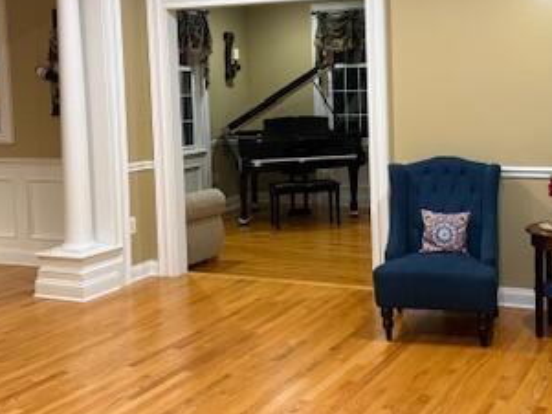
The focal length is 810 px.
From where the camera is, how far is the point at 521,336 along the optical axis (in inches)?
175

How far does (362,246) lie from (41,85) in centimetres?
298

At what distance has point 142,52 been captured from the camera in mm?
6057

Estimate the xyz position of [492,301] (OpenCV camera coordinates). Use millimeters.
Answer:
(1126, 489, 4198)

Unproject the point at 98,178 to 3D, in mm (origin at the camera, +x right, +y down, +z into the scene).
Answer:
(-1275, -215, 5978)

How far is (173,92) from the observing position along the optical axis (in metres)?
6.11

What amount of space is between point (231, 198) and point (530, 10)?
5.25m

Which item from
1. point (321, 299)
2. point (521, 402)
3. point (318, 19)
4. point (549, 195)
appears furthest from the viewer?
point (318, 19)

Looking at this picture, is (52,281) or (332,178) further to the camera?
(332,178)

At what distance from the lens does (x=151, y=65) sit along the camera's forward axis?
603 centimetres

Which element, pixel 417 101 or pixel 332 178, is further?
pixel 332 178

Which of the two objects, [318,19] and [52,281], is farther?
[318,19]

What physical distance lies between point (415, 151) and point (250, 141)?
355cm

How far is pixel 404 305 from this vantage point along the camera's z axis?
4.42 metres

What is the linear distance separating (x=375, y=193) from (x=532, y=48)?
4.51 feet

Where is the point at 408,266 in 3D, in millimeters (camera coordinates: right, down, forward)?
(718, 320, 4396)

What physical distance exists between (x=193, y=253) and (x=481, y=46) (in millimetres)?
2843

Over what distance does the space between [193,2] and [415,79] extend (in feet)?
5.84

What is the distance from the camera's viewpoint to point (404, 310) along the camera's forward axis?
4914 millimetres

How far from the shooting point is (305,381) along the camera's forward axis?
155 inches

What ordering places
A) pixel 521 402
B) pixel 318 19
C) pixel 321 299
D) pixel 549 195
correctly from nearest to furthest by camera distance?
pixel 521 402
pixel 549 195
pixel 321 299
pixel 318 19

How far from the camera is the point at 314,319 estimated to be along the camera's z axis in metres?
4.96

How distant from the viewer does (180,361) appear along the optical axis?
4.34 m
